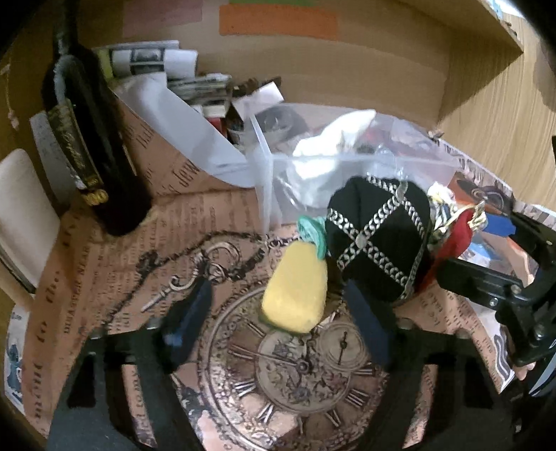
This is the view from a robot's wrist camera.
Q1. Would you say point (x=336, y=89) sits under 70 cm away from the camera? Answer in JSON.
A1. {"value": true}

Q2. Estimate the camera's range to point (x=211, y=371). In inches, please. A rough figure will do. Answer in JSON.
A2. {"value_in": 4}

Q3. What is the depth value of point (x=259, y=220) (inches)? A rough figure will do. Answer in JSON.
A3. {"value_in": 8}

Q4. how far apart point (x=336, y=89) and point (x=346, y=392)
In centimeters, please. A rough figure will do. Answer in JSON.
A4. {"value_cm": 45}

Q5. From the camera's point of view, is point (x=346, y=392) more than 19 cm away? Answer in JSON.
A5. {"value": false}

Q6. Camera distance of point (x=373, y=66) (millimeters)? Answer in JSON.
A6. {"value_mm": 315}

